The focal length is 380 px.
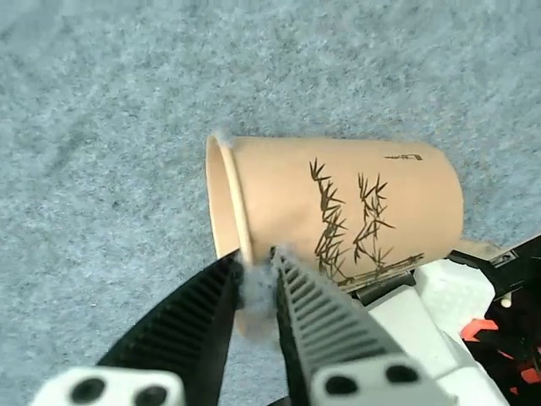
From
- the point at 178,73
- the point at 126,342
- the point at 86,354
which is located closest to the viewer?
the point at 126,342

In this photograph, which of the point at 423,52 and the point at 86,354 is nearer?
the point at 423,52

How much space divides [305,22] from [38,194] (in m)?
0.119

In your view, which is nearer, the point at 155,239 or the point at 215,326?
the point at 215,326

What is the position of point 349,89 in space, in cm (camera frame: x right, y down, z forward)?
(3.1, -4.4, 14.9)

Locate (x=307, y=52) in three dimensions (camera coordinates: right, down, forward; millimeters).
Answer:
(13, -53, 136)

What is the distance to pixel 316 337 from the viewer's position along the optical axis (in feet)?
0.301

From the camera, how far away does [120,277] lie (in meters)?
0.187

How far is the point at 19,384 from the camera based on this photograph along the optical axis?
22.6cm

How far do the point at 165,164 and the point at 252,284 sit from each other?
62 mm

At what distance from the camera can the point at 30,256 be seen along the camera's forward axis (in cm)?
16.8

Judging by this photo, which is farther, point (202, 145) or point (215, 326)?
point (202, 145)

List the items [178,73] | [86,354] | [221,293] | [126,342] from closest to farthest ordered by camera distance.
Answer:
1. [126,342]
2. [221,293]
3. [178,73]
4. [86,354]

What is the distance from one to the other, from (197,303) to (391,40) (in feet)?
0.371

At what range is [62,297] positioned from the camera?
0.611ft

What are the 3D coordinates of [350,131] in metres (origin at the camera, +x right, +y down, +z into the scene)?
(0.033, -0.030, 0.161)

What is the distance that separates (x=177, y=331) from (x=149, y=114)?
0.265 feet

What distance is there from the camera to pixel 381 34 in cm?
13.7

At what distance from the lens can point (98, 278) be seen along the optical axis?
0.185 metres

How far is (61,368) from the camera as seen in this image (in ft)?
0.745

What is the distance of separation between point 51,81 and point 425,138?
5.84 inches

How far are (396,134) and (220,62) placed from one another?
8.2 cm

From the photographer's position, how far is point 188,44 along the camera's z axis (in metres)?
0.127
